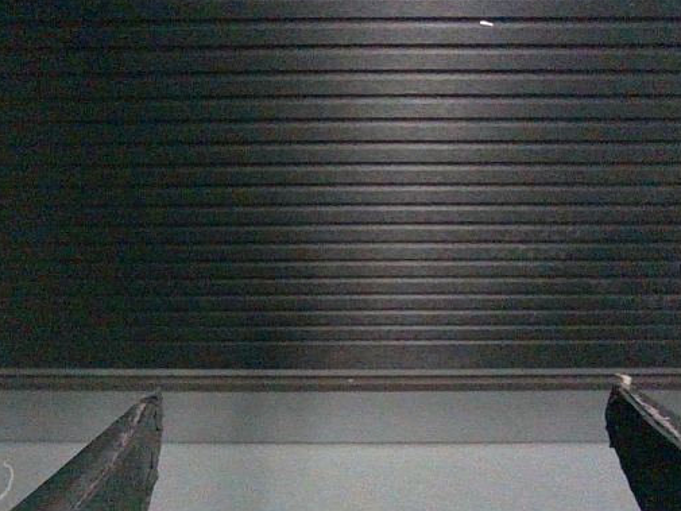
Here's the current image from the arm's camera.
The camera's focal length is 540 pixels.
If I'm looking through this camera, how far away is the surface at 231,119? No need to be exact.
about 21 in
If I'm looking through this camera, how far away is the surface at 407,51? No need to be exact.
about 21 in
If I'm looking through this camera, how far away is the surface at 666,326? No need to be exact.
about 25 in
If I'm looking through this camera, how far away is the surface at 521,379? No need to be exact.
about 27 in
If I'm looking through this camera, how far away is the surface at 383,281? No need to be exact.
about 25 in
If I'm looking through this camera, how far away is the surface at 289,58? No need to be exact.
about 21 in
